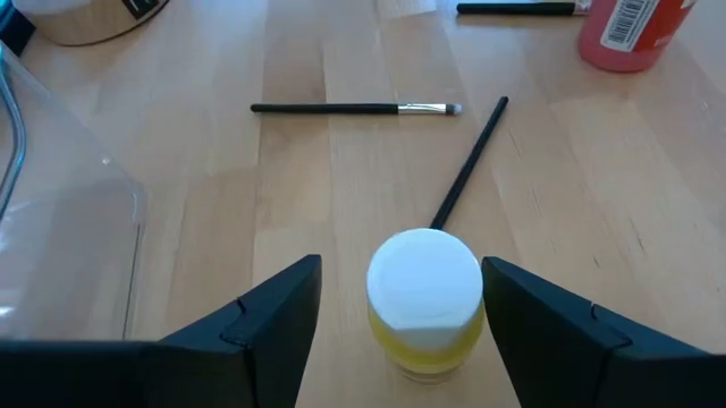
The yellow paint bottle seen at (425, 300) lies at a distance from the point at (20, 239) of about 28 cm.
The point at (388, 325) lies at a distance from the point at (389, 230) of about 12 cm.
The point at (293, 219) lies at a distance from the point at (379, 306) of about 14 cm.
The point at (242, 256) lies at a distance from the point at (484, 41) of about 22 cm.
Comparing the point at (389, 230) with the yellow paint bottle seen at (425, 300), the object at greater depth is the point at (389, 230).
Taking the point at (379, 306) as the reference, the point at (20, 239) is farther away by 15 cm.
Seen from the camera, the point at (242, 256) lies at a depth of 21 cm.
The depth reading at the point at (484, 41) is 26 cm.
